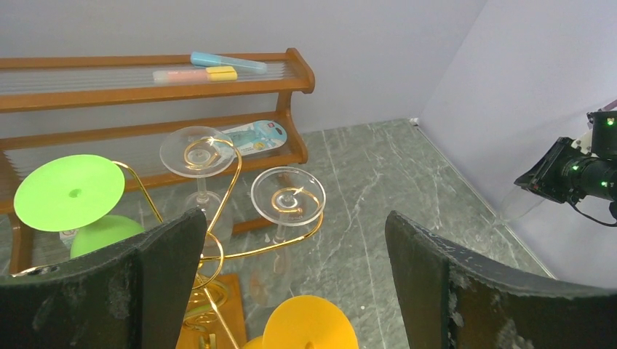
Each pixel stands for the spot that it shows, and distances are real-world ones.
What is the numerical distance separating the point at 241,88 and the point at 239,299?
35.0 cm

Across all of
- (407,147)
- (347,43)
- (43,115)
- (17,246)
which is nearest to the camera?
(17,246)

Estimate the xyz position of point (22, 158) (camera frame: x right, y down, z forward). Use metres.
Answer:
(-0.450, -0.028, 0.491)

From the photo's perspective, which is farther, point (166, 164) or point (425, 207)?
point (425, 207)

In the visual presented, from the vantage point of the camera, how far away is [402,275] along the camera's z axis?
121mm

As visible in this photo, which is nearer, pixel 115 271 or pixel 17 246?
pixel 115 271

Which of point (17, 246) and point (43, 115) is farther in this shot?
point (43, 115)

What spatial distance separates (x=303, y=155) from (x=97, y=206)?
385 mm

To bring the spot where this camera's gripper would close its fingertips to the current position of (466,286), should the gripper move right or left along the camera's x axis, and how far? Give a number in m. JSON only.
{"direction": "right", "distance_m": 0.043}

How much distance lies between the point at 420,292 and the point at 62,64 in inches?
20.86

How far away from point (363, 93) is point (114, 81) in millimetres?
624

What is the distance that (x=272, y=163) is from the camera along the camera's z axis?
1.872ft

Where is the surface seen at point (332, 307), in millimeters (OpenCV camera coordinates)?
(20, 105, 250)

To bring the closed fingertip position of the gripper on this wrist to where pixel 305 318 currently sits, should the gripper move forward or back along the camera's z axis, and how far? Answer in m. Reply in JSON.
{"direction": "forward", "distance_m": 0.089}

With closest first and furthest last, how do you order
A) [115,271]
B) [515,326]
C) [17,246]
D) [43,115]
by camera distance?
[515,326] → [115,271] → [17,246] → [43,115]

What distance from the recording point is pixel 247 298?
0.56 m

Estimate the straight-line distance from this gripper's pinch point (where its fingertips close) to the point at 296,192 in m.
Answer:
0.15

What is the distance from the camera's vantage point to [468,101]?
0.90 m

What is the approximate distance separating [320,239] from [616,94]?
656 millimetres

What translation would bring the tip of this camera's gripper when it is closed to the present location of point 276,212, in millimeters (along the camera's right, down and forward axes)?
(-21, 14, 127)

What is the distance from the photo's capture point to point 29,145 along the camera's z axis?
19.32 inches

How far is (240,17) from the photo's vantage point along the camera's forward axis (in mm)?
586

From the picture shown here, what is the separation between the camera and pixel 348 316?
22.62 inches

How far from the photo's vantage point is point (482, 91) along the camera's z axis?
2.803ft

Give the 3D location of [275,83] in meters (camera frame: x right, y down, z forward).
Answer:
(-0.052, -0.149, 0.501)

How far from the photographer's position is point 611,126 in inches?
16.51

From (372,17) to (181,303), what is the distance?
2.417 ft
